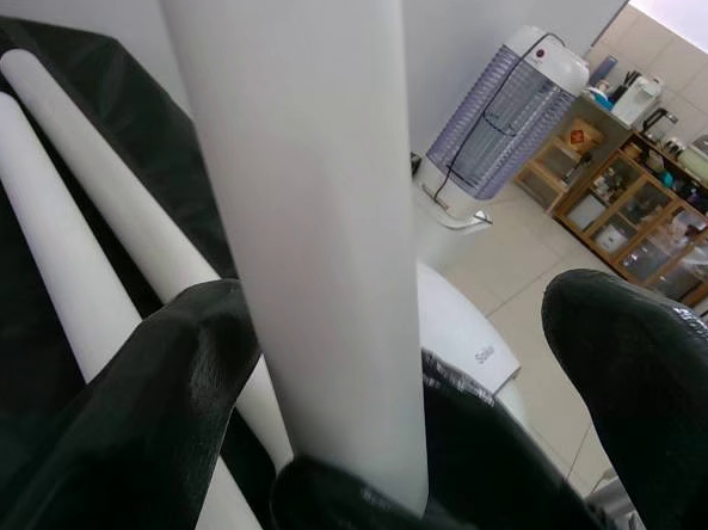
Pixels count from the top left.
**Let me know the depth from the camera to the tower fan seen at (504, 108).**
About 934 millimetres

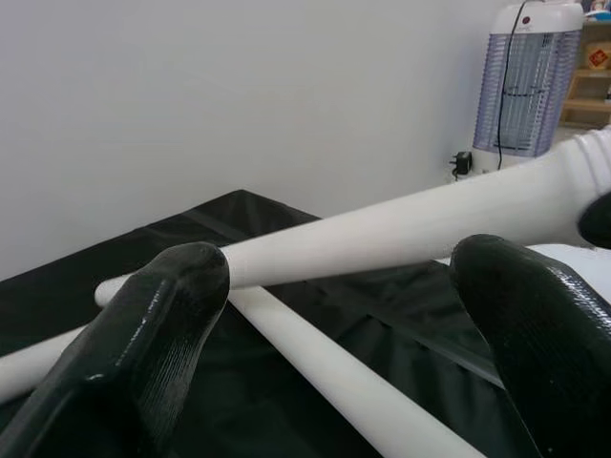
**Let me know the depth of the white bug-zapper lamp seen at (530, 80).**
About 837 millimetres

